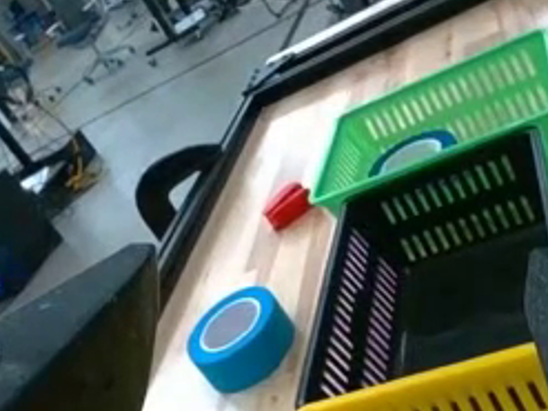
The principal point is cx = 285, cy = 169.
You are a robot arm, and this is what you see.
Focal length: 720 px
Where would the blue tape roll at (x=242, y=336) be in the camera's coordinate system (x right, y down, z forward)? Give x, y, z in centimetres.
Answer:
(-2.4, 9.5, 40.8)
